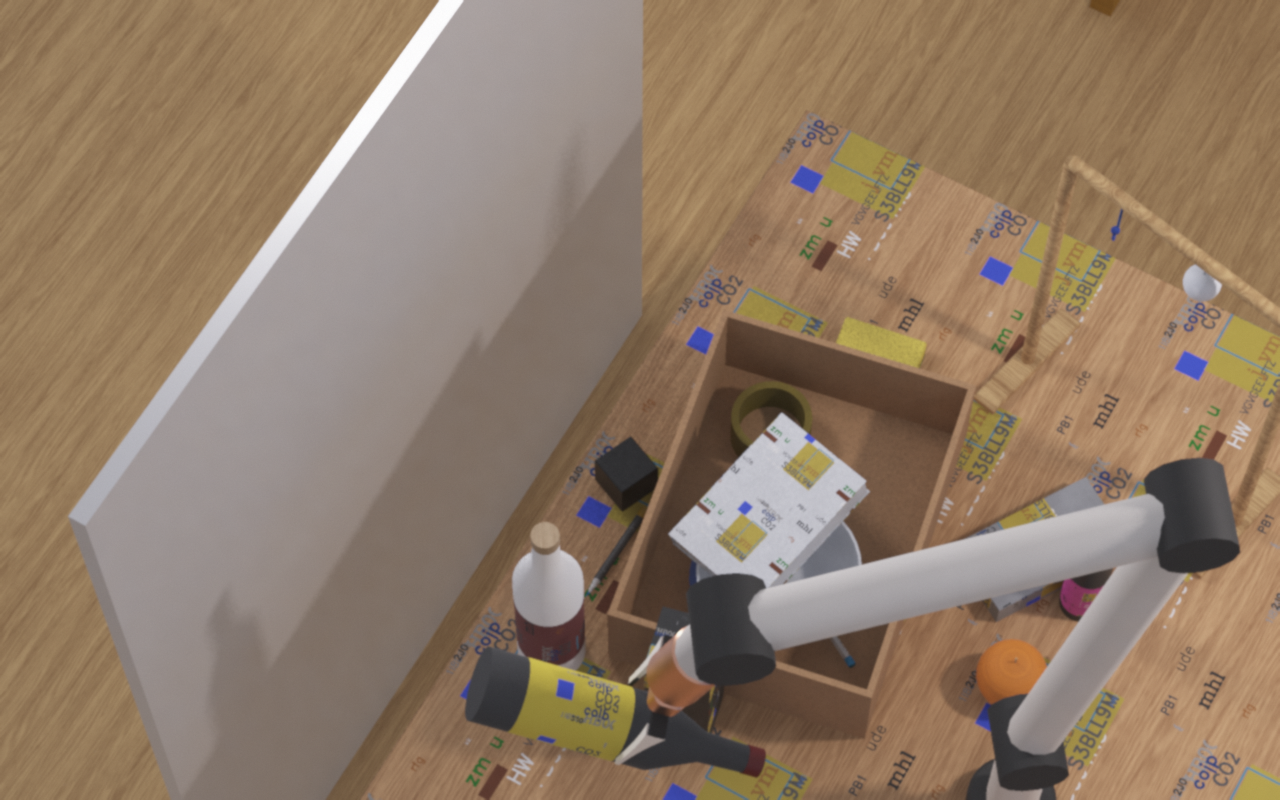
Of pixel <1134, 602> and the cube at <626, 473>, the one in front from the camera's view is pixel <1134, 602>.
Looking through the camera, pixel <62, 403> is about 4.64 m away.
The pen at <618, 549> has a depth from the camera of 3.69 m.
